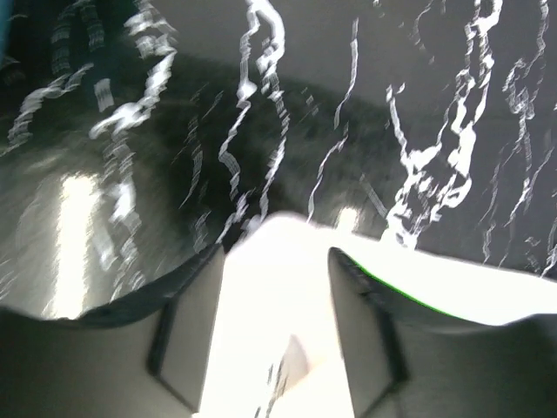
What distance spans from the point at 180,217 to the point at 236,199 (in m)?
0.029

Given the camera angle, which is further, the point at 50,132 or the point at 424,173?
the point at 424,173

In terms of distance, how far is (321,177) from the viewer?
0.187 metres

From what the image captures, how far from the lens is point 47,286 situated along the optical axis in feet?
0.519

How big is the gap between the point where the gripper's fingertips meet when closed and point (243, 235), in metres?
0.037

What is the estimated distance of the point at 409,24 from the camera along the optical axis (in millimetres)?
182

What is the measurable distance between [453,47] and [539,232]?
0.154 meters

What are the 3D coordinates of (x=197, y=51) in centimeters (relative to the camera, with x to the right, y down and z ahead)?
(-3.8, -7.3, 15.4)

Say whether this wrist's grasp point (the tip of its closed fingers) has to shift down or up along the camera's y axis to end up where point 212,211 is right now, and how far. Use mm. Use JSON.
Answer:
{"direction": "up", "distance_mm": 20}

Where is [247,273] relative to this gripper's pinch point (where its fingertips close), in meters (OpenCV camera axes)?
(-0.016, 0.014, 0.036)

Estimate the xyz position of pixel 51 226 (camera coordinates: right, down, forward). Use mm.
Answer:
(-104, 7, 153)

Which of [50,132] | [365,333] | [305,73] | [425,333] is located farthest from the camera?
[305,73]

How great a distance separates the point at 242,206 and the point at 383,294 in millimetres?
100

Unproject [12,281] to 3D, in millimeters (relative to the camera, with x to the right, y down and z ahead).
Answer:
(-122, 32, 154)

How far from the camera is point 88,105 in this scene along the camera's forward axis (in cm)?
14.6

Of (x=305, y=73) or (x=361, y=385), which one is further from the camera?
(x=305, y=73)

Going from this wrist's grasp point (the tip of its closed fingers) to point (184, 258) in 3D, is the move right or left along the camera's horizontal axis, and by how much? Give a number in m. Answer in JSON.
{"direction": "left", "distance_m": 0.047}

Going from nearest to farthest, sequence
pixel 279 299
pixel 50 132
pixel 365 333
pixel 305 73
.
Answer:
pixel 365 333
pixel 50 132
pixel 305 73
pixel 279 299

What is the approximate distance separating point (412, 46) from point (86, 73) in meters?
0.165

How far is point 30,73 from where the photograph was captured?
138 mm

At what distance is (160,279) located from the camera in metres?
0.101

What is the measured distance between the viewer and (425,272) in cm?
22.1

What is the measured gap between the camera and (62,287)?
6.32 inches

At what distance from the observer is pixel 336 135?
0.603 feet

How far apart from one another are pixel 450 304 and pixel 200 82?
21.0 centimetres

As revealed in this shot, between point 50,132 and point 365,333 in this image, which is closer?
point 365,333

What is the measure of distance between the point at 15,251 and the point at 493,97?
0.274 meters
